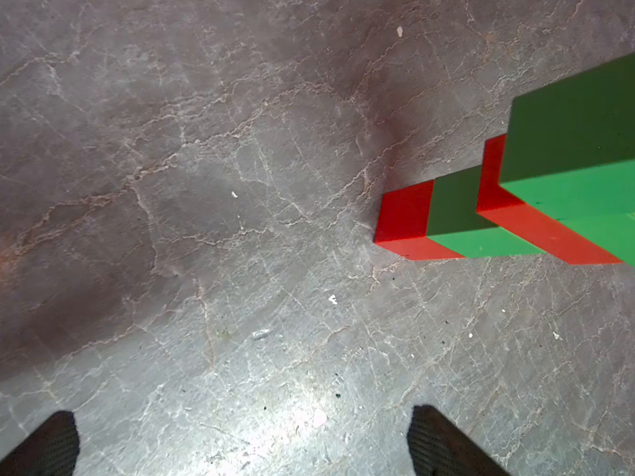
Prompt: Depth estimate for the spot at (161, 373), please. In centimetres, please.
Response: About 15.5 centimetres.

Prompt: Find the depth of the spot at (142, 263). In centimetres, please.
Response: 15.4 centimetres, roughly.

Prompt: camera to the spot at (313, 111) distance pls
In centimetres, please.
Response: Close to 21.5 centimetres.

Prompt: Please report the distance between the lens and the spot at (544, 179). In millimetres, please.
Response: 128 millimetres, roughly.

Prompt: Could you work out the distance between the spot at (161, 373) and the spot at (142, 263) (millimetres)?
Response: Approximately 48 millimetres.

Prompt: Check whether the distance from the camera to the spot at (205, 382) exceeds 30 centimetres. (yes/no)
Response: No

